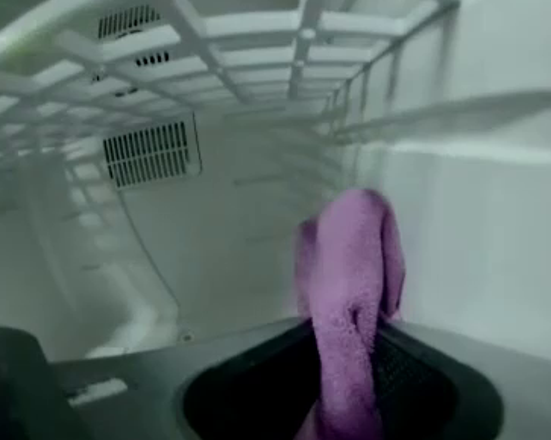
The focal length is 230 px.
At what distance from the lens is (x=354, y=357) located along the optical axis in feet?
0.284

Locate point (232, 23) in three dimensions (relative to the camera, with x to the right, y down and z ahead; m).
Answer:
(-0.019, -0.066, 0.067)

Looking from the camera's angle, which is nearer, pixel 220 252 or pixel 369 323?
pixel 369 323

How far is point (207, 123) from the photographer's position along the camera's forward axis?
19.3 cm

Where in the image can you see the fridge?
(512, 193)

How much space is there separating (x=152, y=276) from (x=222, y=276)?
0.076 m

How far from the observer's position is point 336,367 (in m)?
0.088

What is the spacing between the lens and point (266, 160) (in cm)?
19.7

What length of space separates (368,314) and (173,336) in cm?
24.4

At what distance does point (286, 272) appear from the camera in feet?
0.748

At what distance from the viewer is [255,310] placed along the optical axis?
9.57 inches

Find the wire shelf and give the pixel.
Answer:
[240,12]

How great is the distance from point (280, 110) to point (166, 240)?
0.522 ft

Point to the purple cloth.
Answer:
(351,267)

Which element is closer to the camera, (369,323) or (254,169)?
(369,323)

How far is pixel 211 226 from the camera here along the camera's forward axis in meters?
0.218

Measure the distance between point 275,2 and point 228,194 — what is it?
0.167 m

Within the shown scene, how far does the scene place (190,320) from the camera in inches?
9.93

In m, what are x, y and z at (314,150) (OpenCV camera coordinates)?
(0.032, -0.060, 0.191)
